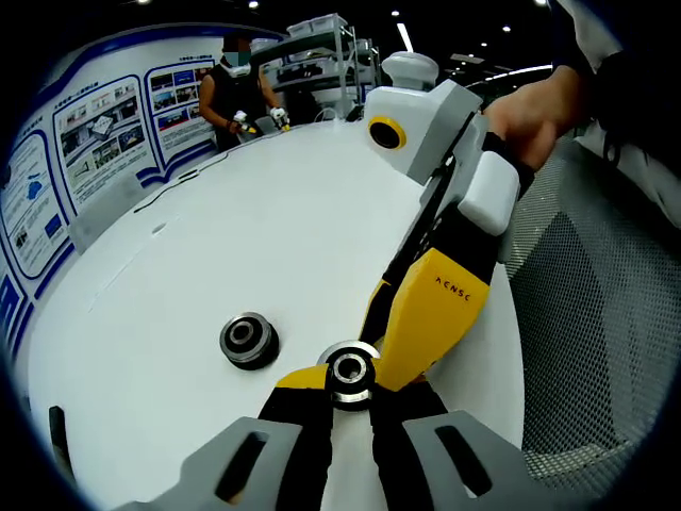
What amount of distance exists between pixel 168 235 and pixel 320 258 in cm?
32.8

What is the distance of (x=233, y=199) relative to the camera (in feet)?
1.312

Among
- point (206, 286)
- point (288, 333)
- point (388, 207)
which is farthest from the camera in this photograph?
point (388, 207)

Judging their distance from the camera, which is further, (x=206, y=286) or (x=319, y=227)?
(x=319, y=227)

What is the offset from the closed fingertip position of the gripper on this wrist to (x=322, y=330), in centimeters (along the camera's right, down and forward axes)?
(-2.1, -0.6, 5.2)

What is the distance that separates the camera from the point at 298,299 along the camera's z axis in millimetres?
193

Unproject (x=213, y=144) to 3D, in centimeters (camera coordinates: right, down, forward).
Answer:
(-154.3, -136.6, 204.2)

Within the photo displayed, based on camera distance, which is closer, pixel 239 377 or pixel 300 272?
pixel 239 377

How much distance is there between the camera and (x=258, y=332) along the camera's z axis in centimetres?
14.8

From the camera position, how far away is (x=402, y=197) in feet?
1.068

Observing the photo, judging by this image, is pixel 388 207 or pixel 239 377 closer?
pixel 239 377

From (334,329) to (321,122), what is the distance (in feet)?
5.258

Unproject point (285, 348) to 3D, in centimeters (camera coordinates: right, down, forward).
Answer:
(-4.5, 6.5, 15.7)

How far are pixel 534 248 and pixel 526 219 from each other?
0.218 feet

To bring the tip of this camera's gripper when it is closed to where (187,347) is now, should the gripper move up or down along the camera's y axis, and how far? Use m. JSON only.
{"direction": "down", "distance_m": 0.019}

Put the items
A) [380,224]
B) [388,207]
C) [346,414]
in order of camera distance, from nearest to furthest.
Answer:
[346,414] → [380,224] → [388,207]

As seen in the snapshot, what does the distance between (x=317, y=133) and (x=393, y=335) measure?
3.502 ft

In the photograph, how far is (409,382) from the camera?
3.21 inches

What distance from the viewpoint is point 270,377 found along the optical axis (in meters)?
0.139

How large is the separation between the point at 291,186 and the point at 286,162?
21.0cm

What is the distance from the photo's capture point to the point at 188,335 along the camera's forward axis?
16.7 centimetres

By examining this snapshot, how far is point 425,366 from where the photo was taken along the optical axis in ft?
0.256

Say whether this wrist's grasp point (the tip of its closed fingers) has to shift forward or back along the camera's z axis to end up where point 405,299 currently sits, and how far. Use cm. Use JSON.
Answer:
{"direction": "back", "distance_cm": 3.6}

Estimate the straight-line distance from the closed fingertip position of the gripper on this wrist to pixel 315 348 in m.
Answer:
0.048

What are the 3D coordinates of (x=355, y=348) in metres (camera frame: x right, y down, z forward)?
(0.006, 0.054, 0.133)

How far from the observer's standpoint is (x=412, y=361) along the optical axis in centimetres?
7.9

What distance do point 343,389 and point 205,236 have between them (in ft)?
1.000
